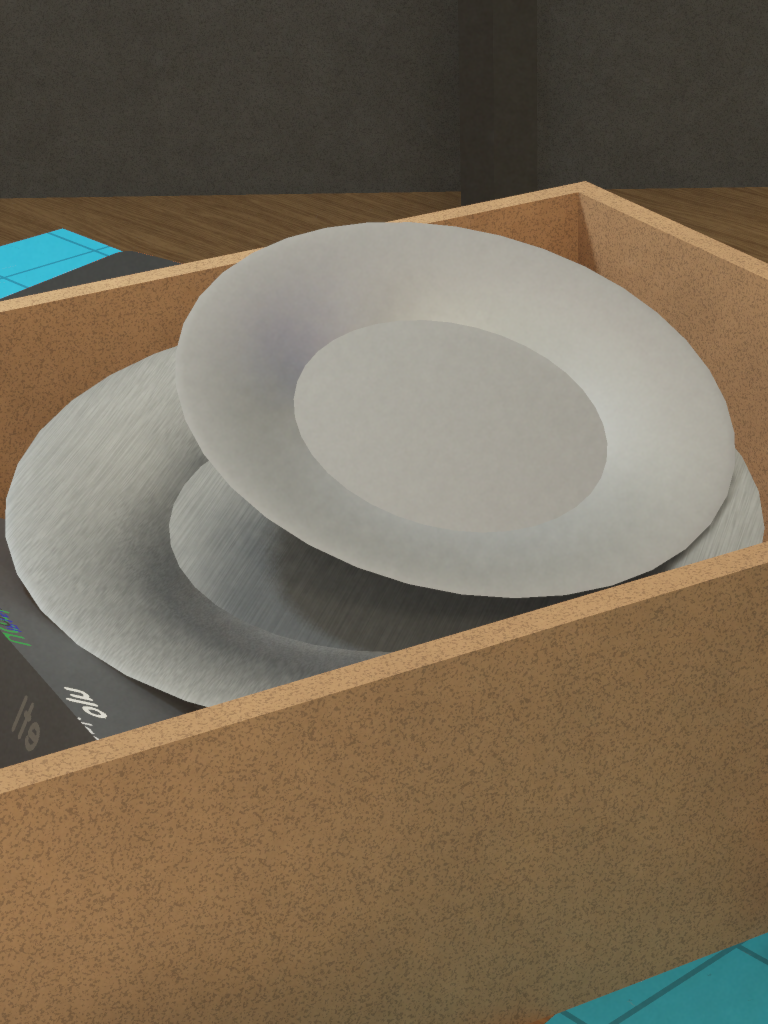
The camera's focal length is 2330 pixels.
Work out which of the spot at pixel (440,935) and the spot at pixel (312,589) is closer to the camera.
spot at pixel (440,935)
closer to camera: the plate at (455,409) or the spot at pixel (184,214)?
plate at (455,409)
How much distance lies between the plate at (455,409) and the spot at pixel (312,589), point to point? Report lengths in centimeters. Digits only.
8.9
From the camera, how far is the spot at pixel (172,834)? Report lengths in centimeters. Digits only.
54.7
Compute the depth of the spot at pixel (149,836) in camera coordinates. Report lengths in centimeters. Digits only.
54.4
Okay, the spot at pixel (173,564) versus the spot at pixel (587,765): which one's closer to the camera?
spot at pixel (587,765)
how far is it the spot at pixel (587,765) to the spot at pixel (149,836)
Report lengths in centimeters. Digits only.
12.4
